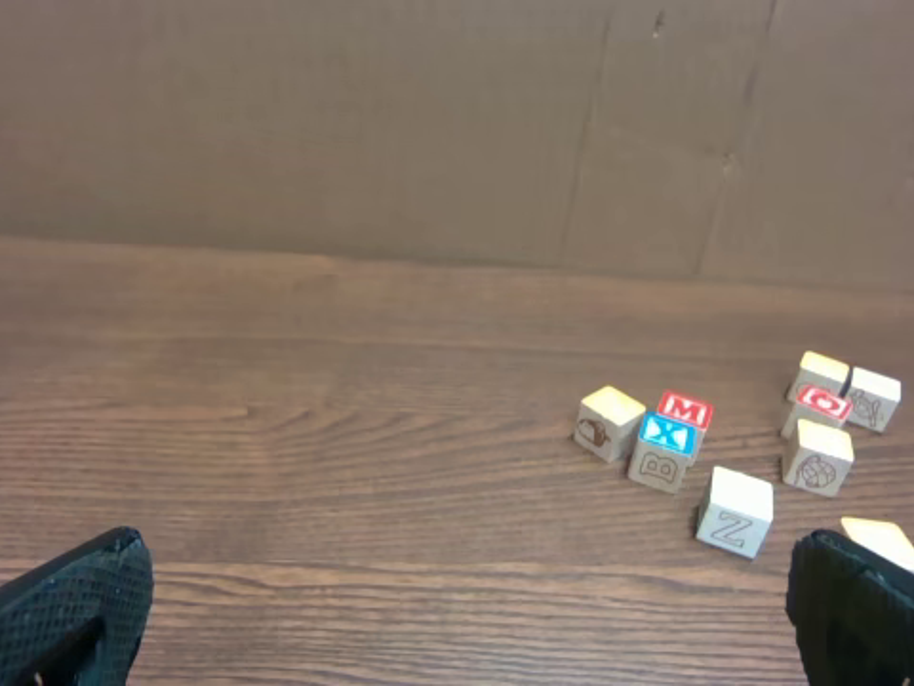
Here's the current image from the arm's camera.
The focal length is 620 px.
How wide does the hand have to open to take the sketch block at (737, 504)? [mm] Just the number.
33

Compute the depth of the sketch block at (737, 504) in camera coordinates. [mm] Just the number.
316

